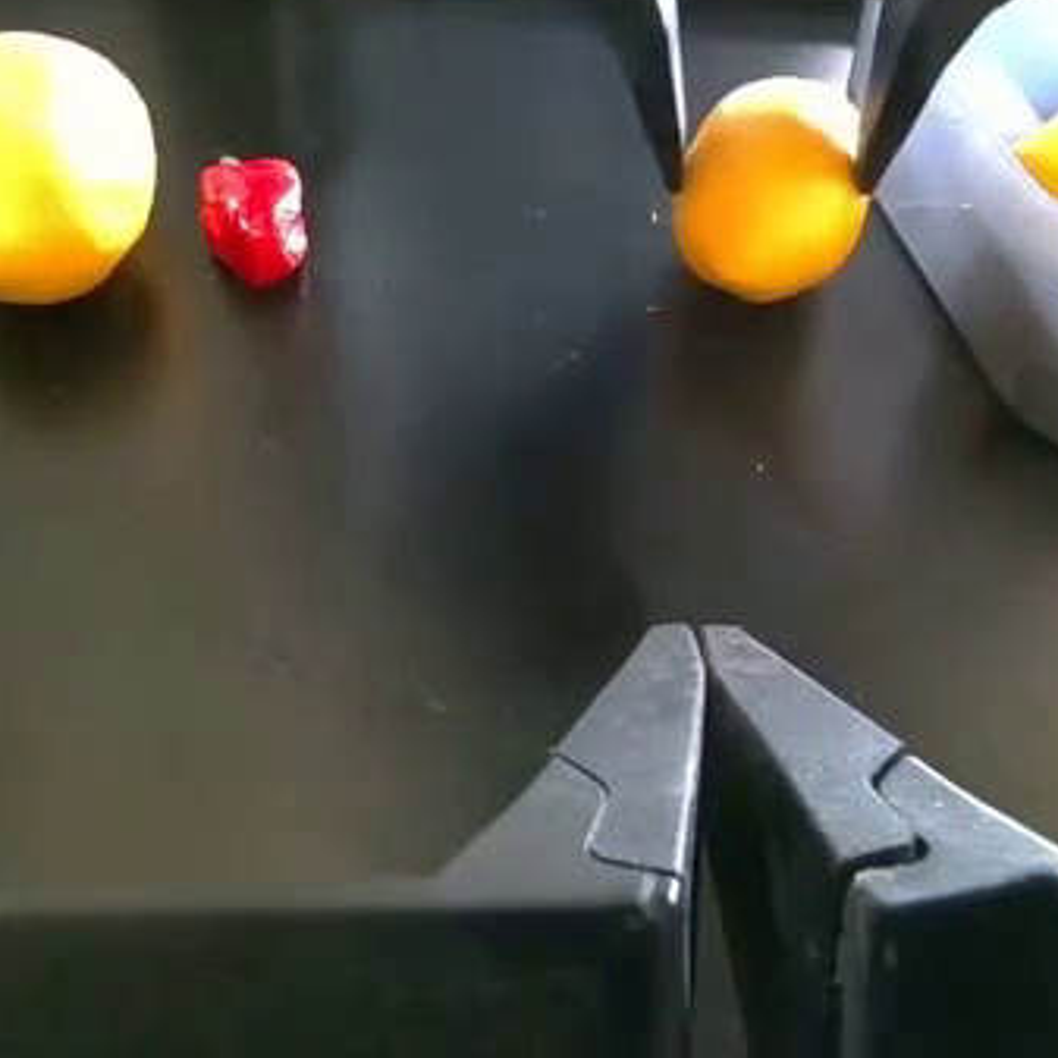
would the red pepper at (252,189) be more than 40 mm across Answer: no
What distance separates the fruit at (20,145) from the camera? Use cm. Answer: 23
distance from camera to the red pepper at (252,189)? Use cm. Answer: 27
